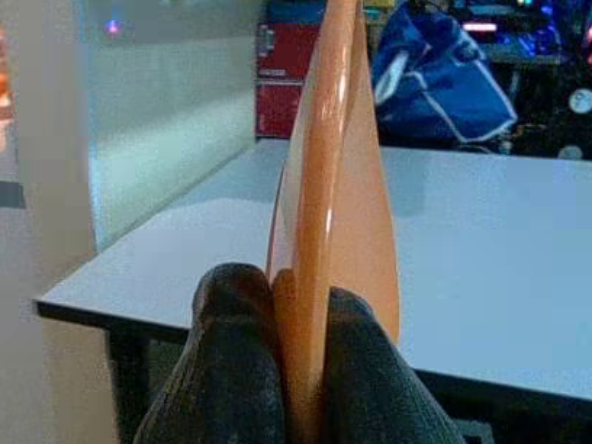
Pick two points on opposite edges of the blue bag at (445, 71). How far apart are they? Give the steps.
Actual size ≈ 22.4 cm
Edges: (445, 15), (445, 140)
Size in pixels = 140 - 15 = 125 px
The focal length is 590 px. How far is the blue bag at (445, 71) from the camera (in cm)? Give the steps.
Depth = focal length × actual size / size in pixels = 590 × 22.4 / 125 = 105.7 cm
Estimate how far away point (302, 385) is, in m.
0.068
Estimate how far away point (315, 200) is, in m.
0.070
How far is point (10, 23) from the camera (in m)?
0.572
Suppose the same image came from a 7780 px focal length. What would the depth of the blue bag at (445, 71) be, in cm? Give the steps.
Depth = focal length × actual size / size in pixels = 7780 × 22.4 / 125 = 1394.2 cm
